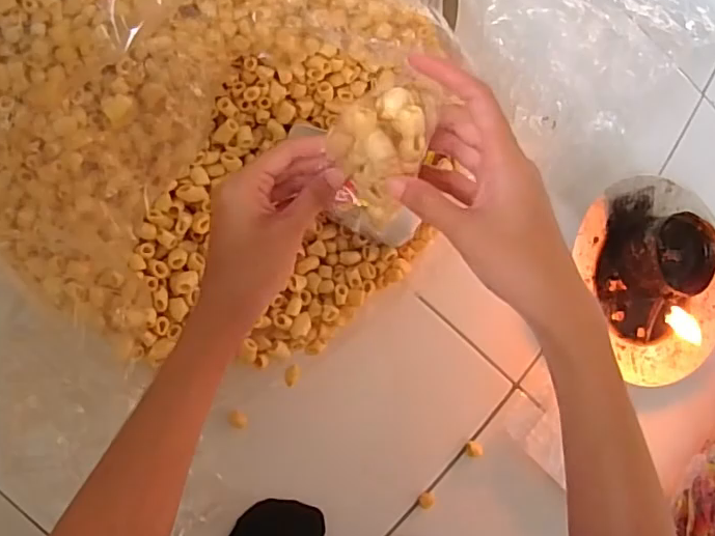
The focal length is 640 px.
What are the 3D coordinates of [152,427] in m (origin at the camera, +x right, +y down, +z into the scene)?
(-0.105, 0.083, 0.310)

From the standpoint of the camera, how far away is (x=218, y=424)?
1.713ft

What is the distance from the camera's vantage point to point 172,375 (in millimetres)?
324

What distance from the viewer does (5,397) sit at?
1.341ft

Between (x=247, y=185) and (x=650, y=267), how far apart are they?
372mm

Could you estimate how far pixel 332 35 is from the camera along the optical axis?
0.489 meters

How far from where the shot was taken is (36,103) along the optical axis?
40.8 centimetres

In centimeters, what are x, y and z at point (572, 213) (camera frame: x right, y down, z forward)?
(20.6, -5.2, 58.1)

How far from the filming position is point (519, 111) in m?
0.517

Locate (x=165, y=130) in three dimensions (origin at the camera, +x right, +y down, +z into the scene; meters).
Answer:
(-0.145, -0.107, 0.467)

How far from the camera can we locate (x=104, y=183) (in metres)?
0.448

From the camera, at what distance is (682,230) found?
0.530 meters

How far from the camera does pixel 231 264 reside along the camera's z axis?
0.342m
